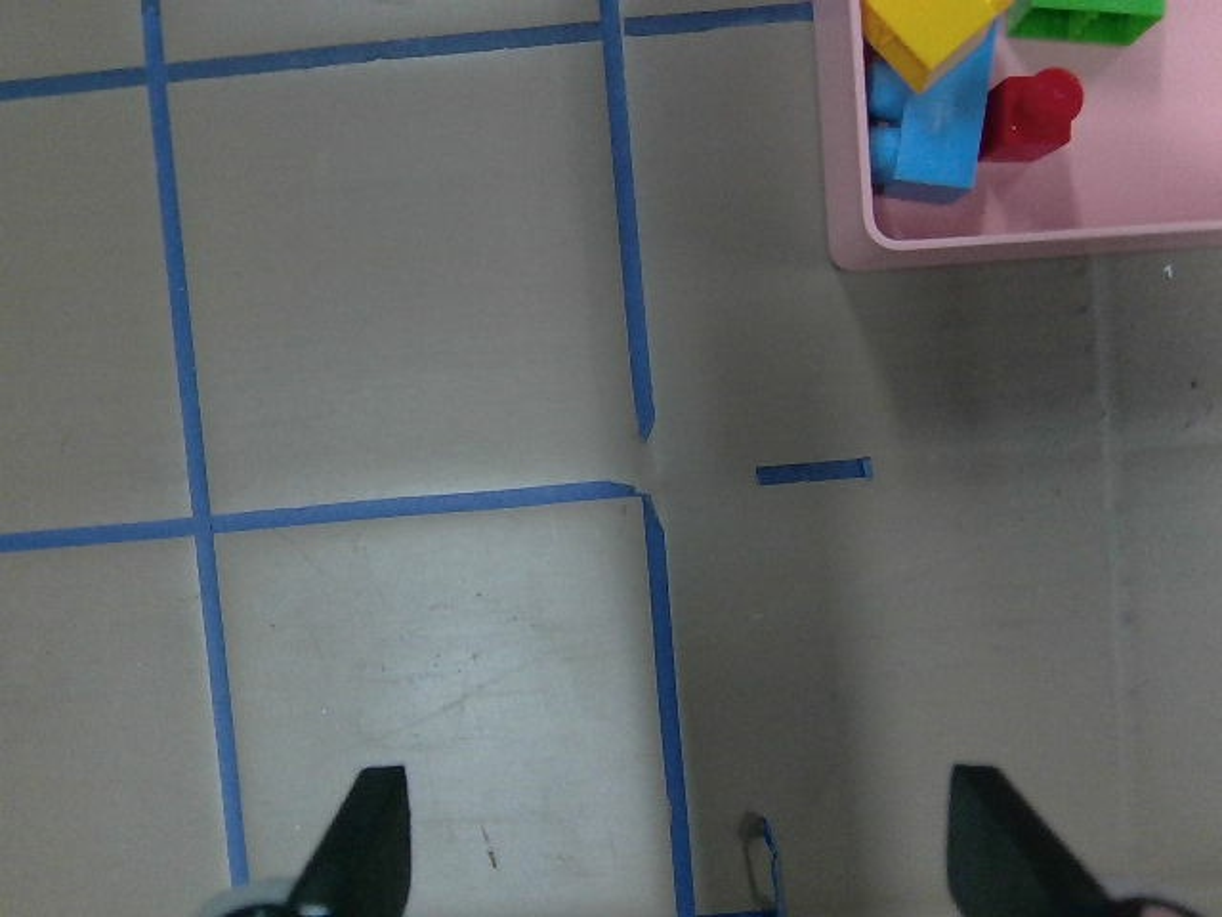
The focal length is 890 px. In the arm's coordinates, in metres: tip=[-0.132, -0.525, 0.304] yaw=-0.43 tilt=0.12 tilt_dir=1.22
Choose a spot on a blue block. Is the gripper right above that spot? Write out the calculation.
Blue block: at (927, 132)
Going straight down, the gripper lands at: (650, 571)
Offset right in the picture ≈ 0.136 m
Offset up in the picture ≈ 0.213 m
Picture right, in the arm's axes = (cos(yaw), sin(yaw)) = (cos(-0.43), sin(-0.43)) = (0.909, -0.417)
Picture up, in the arm's axes = (-sin(yaw), cos(yaw)) = (0.417, 0.909)
Move = offset right * picture right + offset up * picture up = 0.136 * (0.909, -0.417) + 0.213 * (0.417, 0.909) = (0.212, 0.137) m
New position = tip + move = (-0.132, -0.525) + (0.212, 0.137) = (0.080, -0.388) m
Distance to move = sqrt(0.212^2 + 0.137^2) = 0.252 m
Lined up (within 0.02 m)? 0.252 >= 0.02, so no
